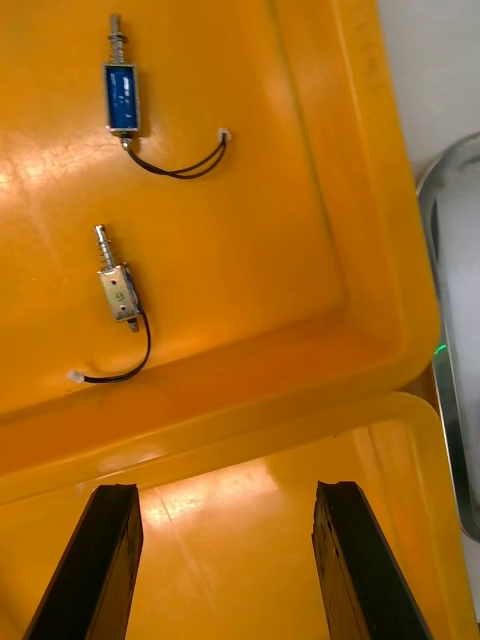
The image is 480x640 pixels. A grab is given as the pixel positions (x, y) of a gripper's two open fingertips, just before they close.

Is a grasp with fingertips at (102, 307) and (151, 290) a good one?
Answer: Yes

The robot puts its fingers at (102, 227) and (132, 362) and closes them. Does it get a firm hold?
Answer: No

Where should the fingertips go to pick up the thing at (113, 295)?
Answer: [[86, 279], [148, 263]]

